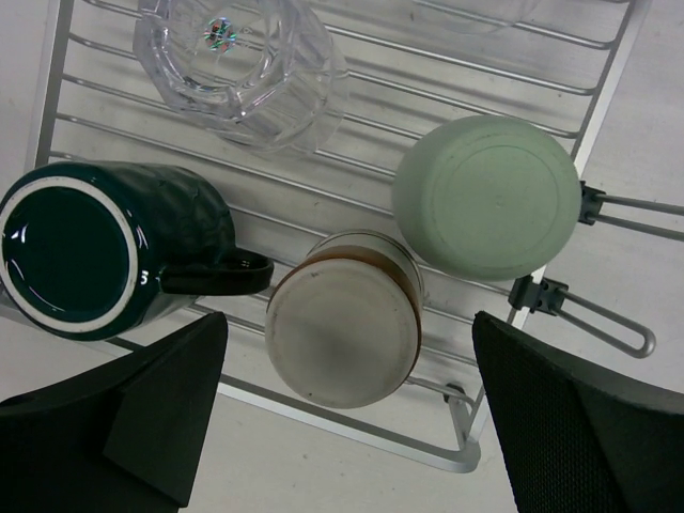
How far apart sideways are the gripper tips and the pale green cup, and in what direction? Should be 1.8 inches right.
Along the tool's pointing axis, how far past the tip is the pale green cup? 1.0 inches forward.
Tell me whether the dark teal mug is left or right of the end effector. Left, no doubt.
tcp to the dark teal mug along the approach axis, how far 1.5 inches forward.
